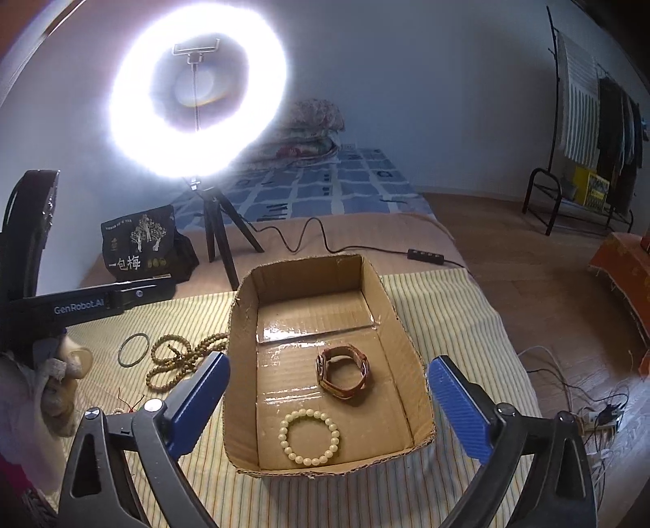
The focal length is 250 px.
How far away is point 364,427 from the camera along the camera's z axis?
0.22 m

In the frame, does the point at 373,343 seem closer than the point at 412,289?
Yes

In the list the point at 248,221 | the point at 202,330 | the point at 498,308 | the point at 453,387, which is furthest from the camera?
the point at 498,308

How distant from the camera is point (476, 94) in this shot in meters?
1.09

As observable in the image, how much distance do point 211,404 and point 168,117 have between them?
0.40 meters

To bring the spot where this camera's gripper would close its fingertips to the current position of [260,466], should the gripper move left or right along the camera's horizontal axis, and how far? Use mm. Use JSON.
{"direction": "left", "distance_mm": 66}

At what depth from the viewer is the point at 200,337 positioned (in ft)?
1.08

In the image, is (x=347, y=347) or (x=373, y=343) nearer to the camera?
(x=347, y=347)

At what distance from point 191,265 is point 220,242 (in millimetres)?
122

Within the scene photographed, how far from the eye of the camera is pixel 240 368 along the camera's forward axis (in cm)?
24.5

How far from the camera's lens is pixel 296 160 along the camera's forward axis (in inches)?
41.67

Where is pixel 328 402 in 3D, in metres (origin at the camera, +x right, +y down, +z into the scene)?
(0.002, 0.127, 0.243)

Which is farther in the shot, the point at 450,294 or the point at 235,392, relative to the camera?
the point at 450,294

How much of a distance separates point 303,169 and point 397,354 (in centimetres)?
97.2

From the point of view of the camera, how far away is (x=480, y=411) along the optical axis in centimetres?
6.5

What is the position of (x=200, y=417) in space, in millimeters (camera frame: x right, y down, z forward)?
(-48, 51, 76)

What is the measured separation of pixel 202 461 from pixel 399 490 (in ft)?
0.66

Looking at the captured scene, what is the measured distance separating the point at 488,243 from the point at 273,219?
106.9 cm

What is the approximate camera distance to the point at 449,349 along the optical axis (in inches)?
11.05

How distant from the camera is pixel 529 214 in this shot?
1.35m

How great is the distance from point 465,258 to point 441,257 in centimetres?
72.1

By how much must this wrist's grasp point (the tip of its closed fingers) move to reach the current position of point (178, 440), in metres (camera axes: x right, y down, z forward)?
(-0.050, 0.016, -0.070)

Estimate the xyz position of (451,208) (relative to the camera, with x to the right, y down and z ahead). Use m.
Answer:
(0.789, -0.463, 1.397)

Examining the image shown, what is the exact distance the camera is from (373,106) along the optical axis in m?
1.27

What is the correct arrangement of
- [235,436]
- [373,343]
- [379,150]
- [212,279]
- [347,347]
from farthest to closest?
[379,150], [212,279], [373,343], [347,347], [235,436]

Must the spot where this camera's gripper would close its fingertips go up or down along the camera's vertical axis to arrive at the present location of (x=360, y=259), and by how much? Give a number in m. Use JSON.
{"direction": "up", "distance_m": 0.068}

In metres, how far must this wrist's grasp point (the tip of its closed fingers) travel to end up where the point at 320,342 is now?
0.18
